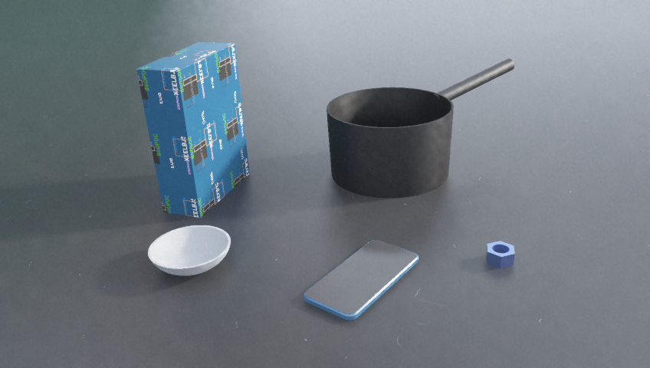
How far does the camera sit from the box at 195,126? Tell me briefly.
About 841 millimetres.
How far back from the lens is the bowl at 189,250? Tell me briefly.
Maybe 793 millimetres.
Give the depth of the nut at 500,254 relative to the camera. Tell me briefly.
725 millimetres from the camera.
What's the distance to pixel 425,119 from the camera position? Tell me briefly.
About 1027 millimetres from the camera.
